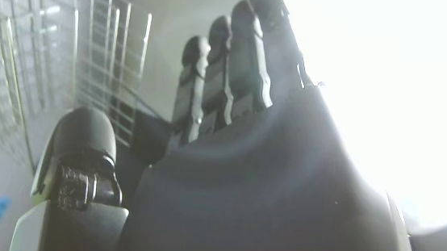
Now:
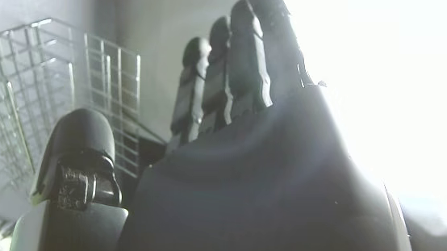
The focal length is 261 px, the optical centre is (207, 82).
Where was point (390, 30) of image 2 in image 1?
[404, 25]
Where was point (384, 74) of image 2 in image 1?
[389, 70]
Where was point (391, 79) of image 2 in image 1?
[395, 75]
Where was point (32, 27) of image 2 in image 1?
out of view
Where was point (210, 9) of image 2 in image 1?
out of view
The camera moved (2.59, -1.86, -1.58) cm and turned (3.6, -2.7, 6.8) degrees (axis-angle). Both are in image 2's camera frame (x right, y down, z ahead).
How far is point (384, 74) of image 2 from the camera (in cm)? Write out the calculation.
Match in image 1: (389, 70)
Lens distortion: small
With the camera's turn undone = (389, 70) rotated by (-3.6, 2.7, -6.8) degrees = (405, 63)
Parallax in x = 405 − 384 = 21 px
Pixels from centre = 405 − 207 = 198 px
Depth = (focal length × move right − pixels from centre × move ahead) / parallax = (261 × 2.59 − 198 × (-1.58)) / 21 = (675.99 − (-312.84)) / 21 = 988.83 / 21 = 47.1 cm
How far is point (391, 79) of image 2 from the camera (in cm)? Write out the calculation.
Match in image 1: (395, 75)
Lens distortion: small
With the camera's turn undone = (395, 75) rotated by (-3.6, 2.7, -6.8) degrees = (413, 68)
Parallax in x = 413 − 391 = 22 px
Pixels from centre = 413 − 207 = 206 px
Depth = (focal length × move right − pixels from centre × move ahead) / parallax = (261 × 2.59 − 206 × (-1.58)) / 22 = (675.99 − (-325.48)) / 22 = 1001.47 / 22 = 45.5 cm
